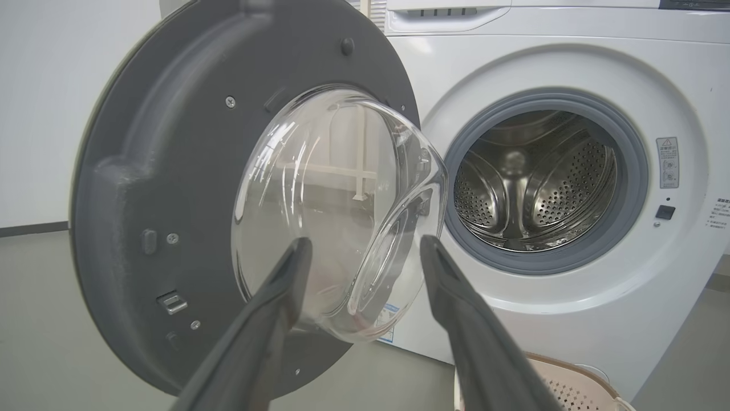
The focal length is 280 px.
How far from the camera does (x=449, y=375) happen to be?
64.9 cm

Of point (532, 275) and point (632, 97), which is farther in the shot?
point (532, 275)

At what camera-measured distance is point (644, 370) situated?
0.48 meters

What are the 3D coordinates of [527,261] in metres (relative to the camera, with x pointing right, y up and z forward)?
(0.319, -0.085, 0.544)

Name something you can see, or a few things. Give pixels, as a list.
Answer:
- door (159, 170)

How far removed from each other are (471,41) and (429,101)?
0.11 m

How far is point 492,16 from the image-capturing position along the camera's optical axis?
429mm

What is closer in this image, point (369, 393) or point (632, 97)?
point (632, 97)

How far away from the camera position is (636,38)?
0.35 metres

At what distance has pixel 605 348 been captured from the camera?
505mm

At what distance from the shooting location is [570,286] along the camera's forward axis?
0.52 meters

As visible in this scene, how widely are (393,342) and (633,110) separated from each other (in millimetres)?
654

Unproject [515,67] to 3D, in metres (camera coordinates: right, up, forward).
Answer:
(0.239, 0.244, 0.437)

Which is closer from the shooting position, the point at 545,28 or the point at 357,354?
the point at 545,28

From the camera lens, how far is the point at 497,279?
1.893ft

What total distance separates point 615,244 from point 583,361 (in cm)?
24.5

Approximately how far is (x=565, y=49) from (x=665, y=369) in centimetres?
58.0

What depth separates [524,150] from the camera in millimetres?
754
